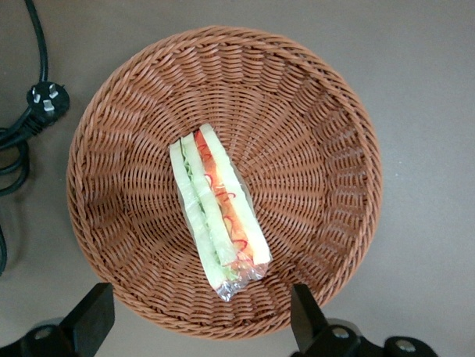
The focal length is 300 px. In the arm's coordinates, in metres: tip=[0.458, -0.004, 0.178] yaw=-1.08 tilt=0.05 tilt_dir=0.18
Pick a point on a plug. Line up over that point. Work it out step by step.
Plug: at (47, 99)
Spot straight below the gripper: (208, 253)
Offset right in the image ≈ -0.158 m
Offset up in the image ≈ 0.129 m
Image right, in the arm's axes = (cos(yaw), sin(yaw)) = (cos(-1.08), sin(-1.08)) = (0.471, -0.882)
Image up, in the arm's axes = (-sin(yaw), cos(yaw)) = (0.882, 0.471)
Move = offset right × image right + offset up × image up = -0.158 × (0.471, -0.882) + 0.129 × (0.882, 0.471) = (0.039, 0.200) m
Goal = tip + move = (0.458, -0.004) + (0.039, 0.200) = (0.497, 0.196) m
Length of the move = √(0.039² + 0.200²) = 0.204 m
Lined up before moving (within 0.02 m)? 0.204 ≥ 0.02, so no
